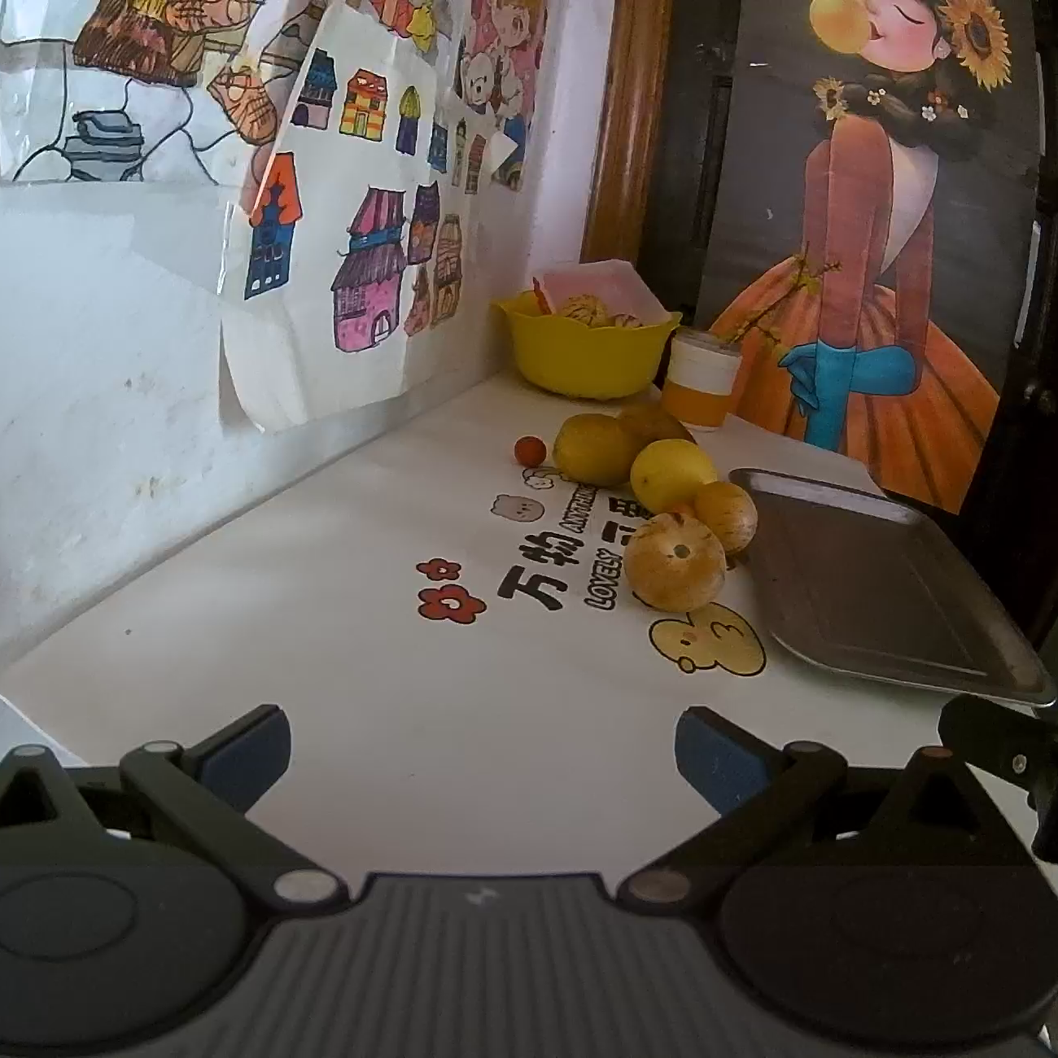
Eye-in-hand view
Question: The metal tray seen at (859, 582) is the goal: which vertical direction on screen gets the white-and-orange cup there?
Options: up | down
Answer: down

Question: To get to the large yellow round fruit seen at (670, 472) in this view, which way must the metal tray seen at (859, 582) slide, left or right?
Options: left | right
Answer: left

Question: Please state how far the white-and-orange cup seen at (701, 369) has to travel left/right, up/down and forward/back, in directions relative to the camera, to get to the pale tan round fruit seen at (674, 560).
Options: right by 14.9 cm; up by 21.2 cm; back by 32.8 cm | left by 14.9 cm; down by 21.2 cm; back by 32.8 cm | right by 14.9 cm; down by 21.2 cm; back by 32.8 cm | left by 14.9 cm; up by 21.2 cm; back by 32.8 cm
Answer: left by 14.9 cm; down by 21.2 cm; back by 32.8 cm

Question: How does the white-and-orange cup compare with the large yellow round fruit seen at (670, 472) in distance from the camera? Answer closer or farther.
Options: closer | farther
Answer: farther

